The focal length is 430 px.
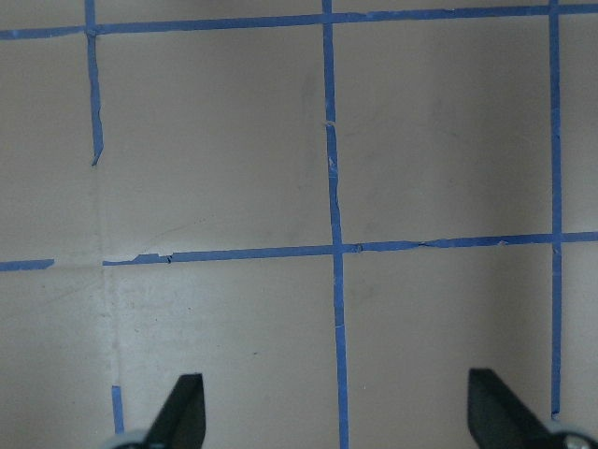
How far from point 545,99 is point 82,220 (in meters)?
0.507

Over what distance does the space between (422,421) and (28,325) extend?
44.4 centimetres

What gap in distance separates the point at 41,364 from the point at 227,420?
0.693 feet

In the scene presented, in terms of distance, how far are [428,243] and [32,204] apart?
1.389 feet

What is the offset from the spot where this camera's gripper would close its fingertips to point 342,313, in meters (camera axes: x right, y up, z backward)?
(0.031, -0.040, -0.312)

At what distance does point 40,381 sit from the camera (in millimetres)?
469

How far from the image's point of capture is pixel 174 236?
0.460m

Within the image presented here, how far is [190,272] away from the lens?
1.522 ft

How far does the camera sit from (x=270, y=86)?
451 millimetres

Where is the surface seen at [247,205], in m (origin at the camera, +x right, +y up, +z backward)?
(-0.061, 0.017, -0.460)

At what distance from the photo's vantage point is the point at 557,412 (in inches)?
19.09

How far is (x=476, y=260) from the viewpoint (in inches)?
18.49

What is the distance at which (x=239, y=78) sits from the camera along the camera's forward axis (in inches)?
17.69

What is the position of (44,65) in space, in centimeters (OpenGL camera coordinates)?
(-26.8, 16.1, -44.3)

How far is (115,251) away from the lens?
460mm

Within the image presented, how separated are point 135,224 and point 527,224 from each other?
42.0 centimetres

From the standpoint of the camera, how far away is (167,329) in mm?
468

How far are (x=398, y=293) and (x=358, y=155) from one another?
0.155 metres

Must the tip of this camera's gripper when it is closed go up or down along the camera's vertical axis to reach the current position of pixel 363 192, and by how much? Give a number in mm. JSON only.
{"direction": "up", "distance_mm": 92}

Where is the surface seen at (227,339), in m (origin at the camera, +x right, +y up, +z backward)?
(-0.084, -0.128, -0.470)

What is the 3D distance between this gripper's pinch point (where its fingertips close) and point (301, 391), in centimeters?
34.2

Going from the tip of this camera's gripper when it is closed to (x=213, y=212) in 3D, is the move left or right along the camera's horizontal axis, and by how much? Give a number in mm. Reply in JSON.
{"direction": "left", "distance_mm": 108}
